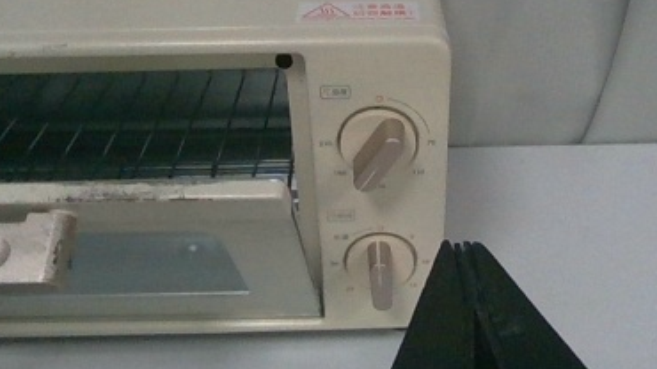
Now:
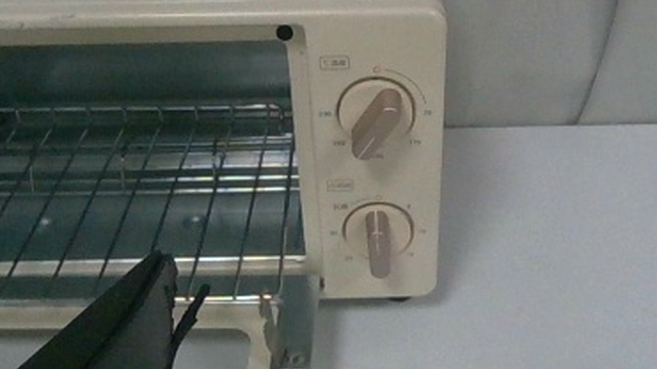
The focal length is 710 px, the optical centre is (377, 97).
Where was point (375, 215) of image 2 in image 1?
[377, 246]
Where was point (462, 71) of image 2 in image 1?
[466, 90]
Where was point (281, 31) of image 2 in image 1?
[280, 59]
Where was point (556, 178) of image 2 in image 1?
[562, 199]
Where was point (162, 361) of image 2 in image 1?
on the gripper
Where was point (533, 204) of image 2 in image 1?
[539, 227]
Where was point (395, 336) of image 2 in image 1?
hidden
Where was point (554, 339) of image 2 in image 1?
out of view
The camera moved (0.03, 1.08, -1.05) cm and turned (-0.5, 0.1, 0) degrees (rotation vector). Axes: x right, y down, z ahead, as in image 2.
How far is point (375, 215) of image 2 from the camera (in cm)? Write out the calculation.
Match in image 1: (377, 246)
Lens distortion: small
Without the rotation = (377, 246) rotated by (0.5, -0.1, 0) degrees = (376, 240)
Parallax in y = 240 - 215 = 25 px
Pixels from centre = 240 - 97 = 143 px
Depth = (focal length * move down - pixels from centre * move ahead) / parallax = (710 * 1.08 - 143 * (-1.05)) / 25 = (766.8 - (-150.15)) / 25 = 916.95 / 25 = 36.7 cm
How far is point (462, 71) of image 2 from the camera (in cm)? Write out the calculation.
Match in image 1: (466, 90)
Lens distortion: small
Without the rotation = (466, 90) rotated by (0.5, -0.1, 0) degrees = (465, 84)
Parallax in y = 84 - 71 = 13 px
Pixels from centre = 84 - 97 = -13 px
Depth = (focal length * move down - pixels from centre * move ahead) / parallax = (710 * 1.08 - (-13) * (-1.05)) / 13 = (766.8 - 13.65) / 13 = 753.15 / 13 = 57.9 cm
